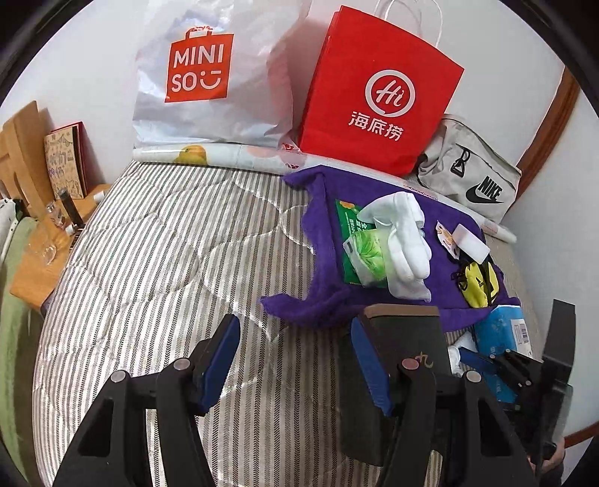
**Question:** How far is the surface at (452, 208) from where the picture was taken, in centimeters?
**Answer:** 34.7 centimeters.

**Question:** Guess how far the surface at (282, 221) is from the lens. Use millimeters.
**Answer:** 271 millimeters.

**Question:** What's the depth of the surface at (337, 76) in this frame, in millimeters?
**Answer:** 253 millimeters.

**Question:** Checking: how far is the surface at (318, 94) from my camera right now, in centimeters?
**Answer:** 28.1 centimeters.

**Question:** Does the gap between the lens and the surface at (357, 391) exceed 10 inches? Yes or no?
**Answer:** No.

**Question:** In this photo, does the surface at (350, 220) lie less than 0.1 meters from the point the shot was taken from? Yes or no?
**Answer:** No.

